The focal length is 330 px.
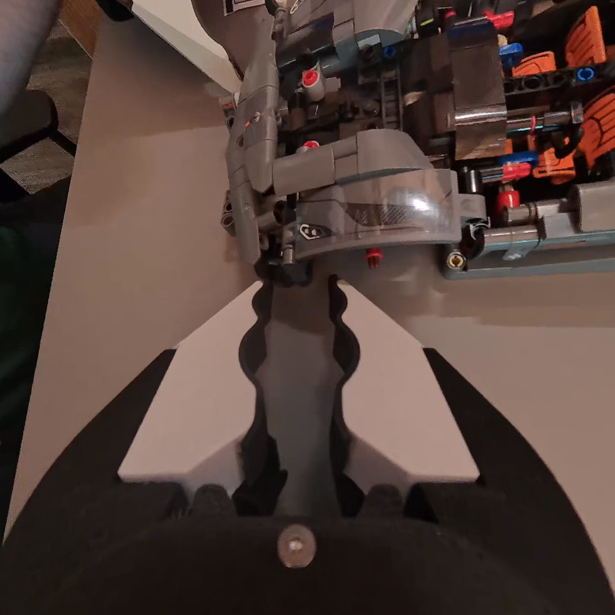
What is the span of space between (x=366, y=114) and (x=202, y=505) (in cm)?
13.9

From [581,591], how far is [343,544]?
0.114ft

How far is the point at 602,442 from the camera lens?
0.405ft

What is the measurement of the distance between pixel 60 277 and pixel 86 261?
18 millimetres

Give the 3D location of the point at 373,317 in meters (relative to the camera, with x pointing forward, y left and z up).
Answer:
(0.107, -0.021, -0.003)

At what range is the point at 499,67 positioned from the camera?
11.5cm

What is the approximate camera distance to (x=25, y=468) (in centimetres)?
16.4

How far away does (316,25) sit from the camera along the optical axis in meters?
0.133

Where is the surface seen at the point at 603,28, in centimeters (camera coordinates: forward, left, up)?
(12.4, -10.5, 9.9)

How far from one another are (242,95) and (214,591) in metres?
0.167

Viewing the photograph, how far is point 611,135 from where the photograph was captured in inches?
4.42

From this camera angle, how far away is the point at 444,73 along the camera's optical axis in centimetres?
11.9

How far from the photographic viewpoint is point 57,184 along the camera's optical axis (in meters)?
0.427

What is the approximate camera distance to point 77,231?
0.628 feet

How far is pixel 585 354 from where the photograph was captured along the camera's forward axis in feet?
0.429

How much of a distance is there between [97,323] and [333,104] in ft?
0.513

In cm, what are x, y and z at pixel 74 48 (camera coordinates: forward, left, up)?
(145.4, 101.7, 112.2)

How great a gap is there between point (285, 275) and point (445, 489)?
0.328 feet
